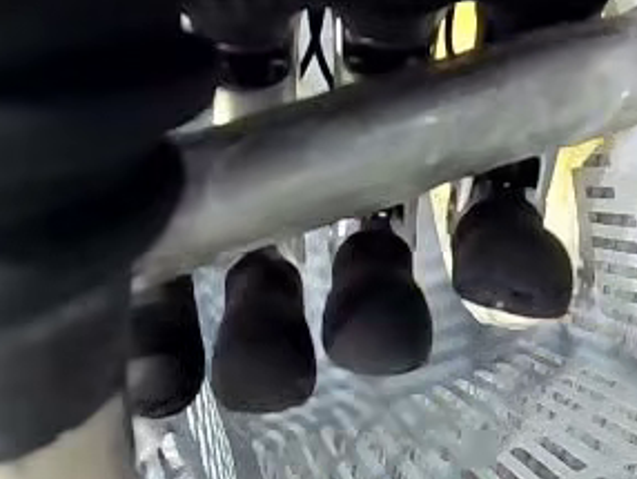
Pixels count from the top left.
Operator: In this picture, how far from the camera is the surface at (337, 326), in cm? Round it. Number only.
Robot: 12
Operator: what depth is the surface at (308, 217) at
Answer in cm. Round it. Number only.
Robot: 8
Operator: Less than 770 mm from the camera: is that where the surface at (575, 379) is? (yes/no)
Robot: Yes
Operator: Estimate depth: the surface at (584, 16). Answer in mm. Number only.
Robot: 89
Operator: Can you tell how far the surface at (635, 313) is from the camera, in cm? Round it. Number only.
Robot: 37
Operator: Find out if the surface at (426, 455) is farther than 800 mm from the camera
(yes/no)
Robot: No
